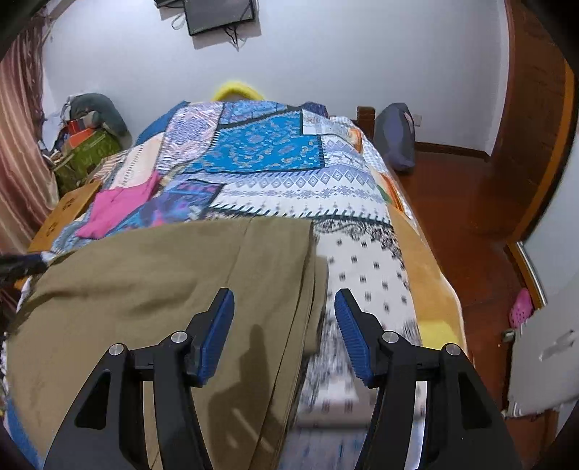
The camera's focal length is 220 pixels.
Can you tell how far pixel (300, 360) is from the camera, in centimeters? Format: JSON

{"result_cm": 14.4}

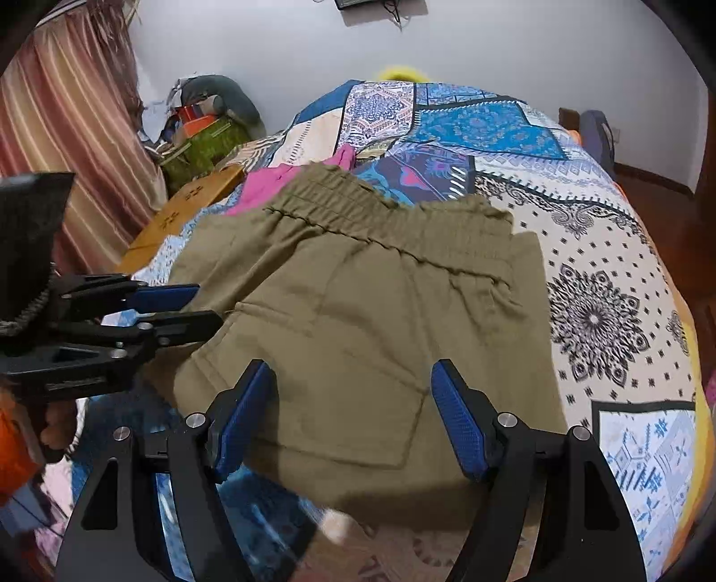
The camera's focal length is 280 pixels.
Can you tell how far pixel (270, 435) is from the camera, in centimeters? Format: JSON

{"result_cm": 9.8}

